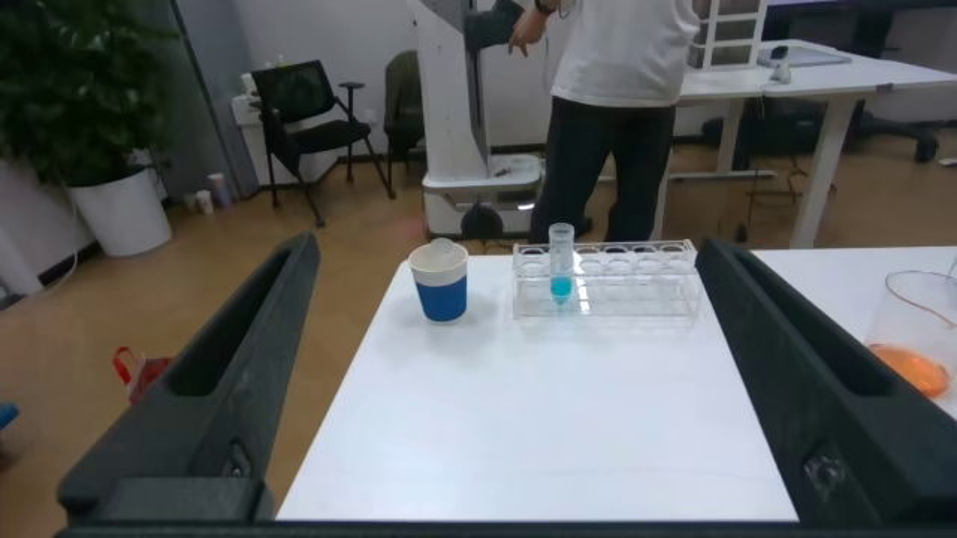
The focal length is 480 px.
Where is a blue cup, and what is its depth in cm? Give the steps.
Pixel: (440, 259)
Edges: (438, 239), (438, 322)
Size in the image = 322 - 239 = 83 px
True size ≈ 11.1 cm
Distance from the camera = focal length · true size / size in the image = 480 · 11.1 / 83 = 64.2 cm
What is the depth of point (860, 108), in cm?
291.9
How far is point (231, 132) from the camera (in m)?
3.06
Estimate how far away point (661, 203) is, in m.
1.92
